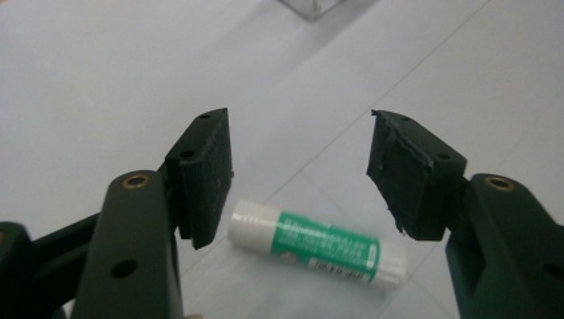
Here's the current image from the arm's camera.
Question: Going by depth from the camera, is the spot at pixel <232, 44> the nearer one relative to the glue stick at <319, 243>? Return JSON.
Answer: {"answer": false}

Question: I want to know how far the spot at pixel <208, 93> is from the glue stick at <319, 243>. In mm, please. Return JSON.
Answer: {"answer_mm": 139}

Question: Estimate the camera's range to the spot at pixel <210, 281>. In mm, please. Return JSON.
Answer: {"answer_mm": 168}

Question: What's the z-distance of the spot at pixel <343, 174> from the camera? In mm, please. Return JSON.
Answer: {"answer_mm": 194}

Question: how far apart the spot at pixel <343, 174> and the spot at pixel <210, 281>
In mm, please. Return JSON.
Answer: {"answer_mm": 106}

Question: Next: the spot at pixel <252, 133> or the spot at pixel <297, 48>, which is closer to the camera? Return JSON.
Answer: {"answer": "spot at pixel <252, 133>"}

Question: The spot at pixel <140, 126> — depth? In mm, please. Return JSON.
Answer: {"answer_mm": 208}

Question: Roughly how far is the spot at pixel <232, 44> from the spot at pixel <297, 48> in the actual scene? In mm, please. Return JSON.
Answer: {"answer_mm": 54}

